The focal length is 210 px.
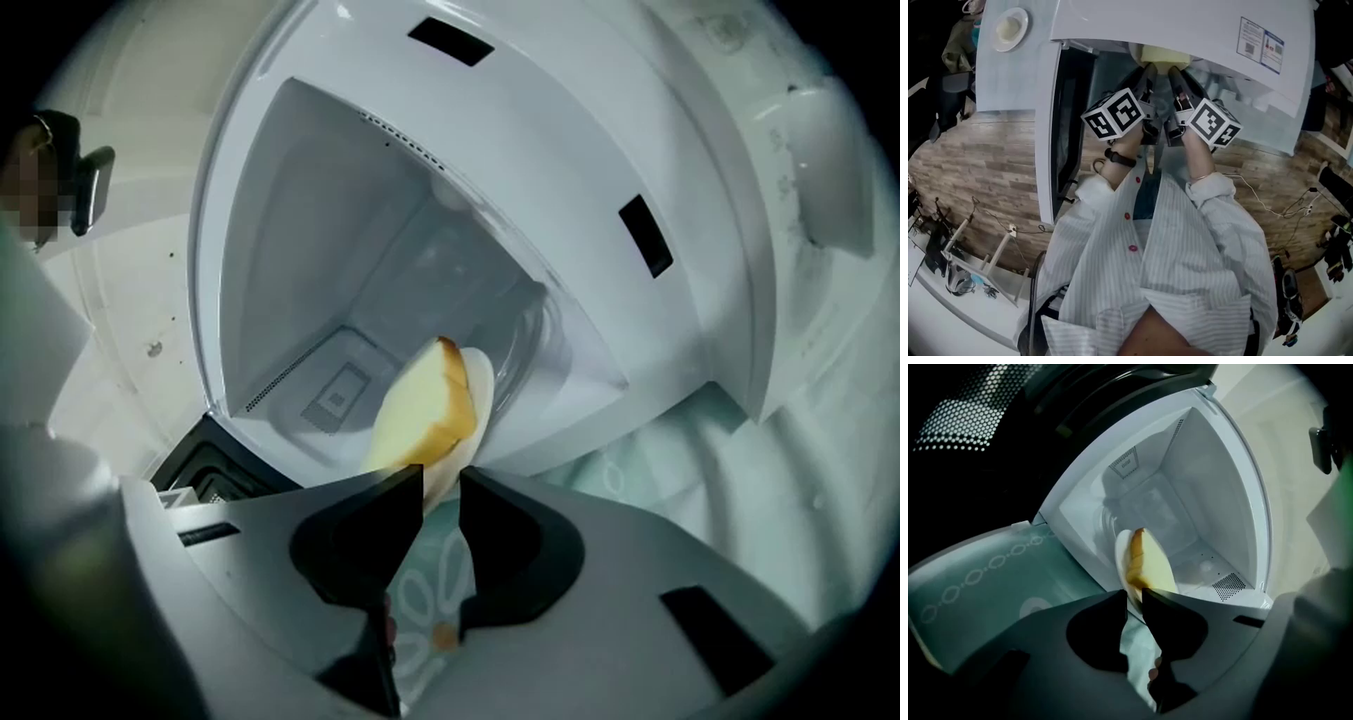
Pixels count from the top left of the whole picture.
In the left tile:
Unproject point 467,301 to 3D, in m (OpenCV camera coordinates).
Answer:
(0.033, -0.091, 0.325)

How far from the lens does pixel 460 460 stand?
0.11m

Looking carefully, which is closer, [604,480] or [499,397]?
[604,480]

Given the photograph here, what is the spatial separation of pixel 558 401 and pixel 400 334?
31.7 cm

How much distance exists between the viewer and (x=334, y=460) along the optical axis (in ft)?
0.75

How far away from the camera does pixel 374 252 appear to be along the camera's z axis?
0.904 ft

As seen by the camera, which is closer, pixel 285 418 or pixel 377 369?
pixel 285 418

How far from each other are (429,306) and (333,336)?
173 mm

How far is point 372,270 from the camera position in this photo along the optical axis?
0.31 m

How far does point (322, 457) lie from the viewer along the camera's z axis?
0.22 m

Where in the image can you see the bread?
(420,412)

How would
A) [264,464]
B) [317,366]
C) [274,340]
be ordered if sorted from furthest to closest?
[317,366] → [274,340] → [264,464]

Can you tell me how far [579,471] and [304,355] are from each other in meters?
0.34

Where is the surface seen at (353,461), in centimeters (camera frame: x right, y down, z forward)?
(-11.7, 13.0, 24.1)

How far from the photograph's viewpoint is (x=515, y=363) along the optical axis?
5.84 inches

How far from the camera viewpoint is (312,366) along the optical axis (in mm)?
289

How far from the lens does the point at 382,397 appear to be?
34.9cm

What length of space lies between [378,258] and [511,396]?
0.28m
